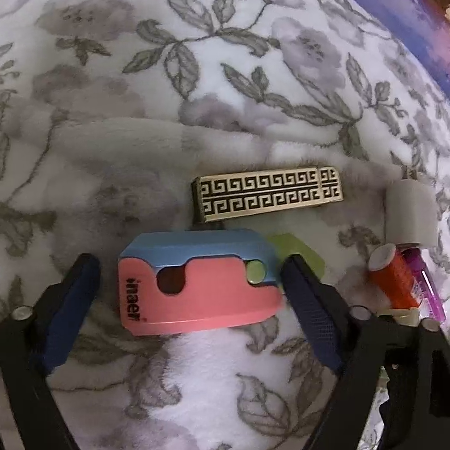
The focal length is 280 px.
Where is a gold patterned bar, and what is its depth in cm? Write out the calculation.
Pixel: (265, 191)
Edge pixels: (265, 170), (269, 211)
Apparent span = √((269 − 265)² + (211 − 170)²) = 41 px
Actual span ≈ 1.9 cm
Depth = focal length × actual span / apparent span = 280 × 1.9 / 41 = 13.0 cm
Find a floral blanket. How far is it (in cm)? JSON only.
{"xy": [31, 110], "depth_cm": 12.4}
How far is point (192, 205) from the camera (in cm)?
13.1
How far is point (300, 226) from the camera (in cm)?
13.9
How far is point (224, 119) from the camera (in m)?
0.15
